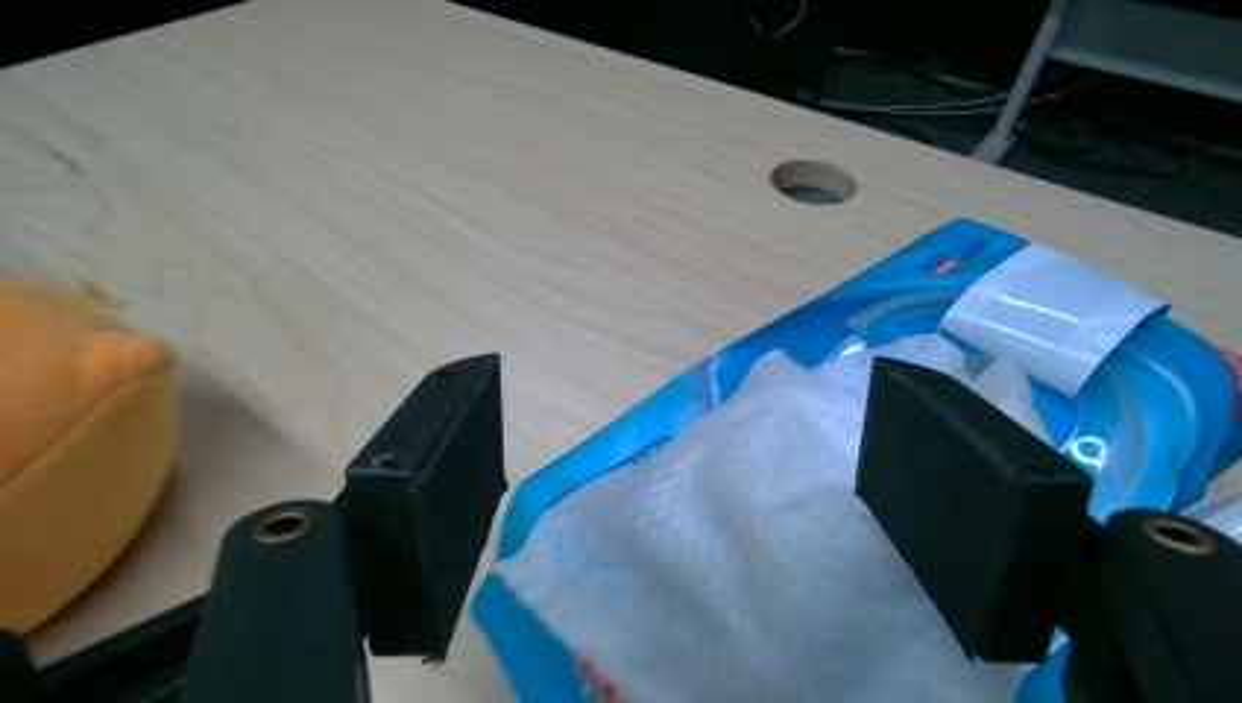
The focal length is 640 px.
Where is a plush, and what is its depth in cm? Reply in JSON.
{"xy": [89, 396], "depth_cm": 16.9}
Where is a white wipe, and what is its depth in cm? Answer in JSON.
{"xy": [713, 575], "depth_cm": 10.6}
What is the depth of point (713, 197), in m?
0.356
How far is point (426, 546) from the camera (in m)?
0.067
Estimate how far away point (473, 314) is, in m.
0.290
